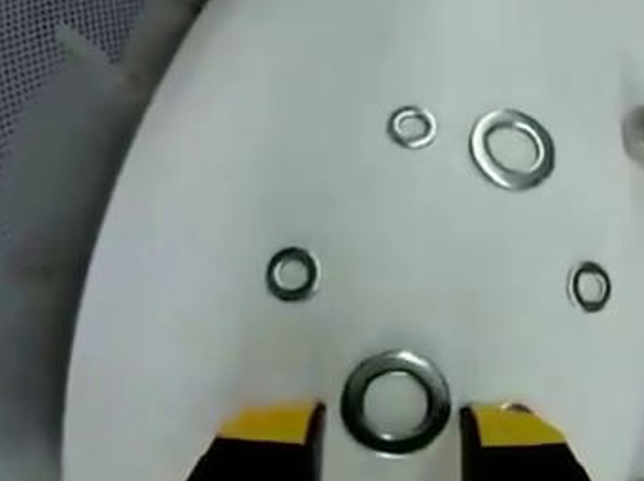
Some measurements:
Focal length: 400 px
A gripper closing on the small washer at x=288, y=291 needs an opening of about 0.7 inches.
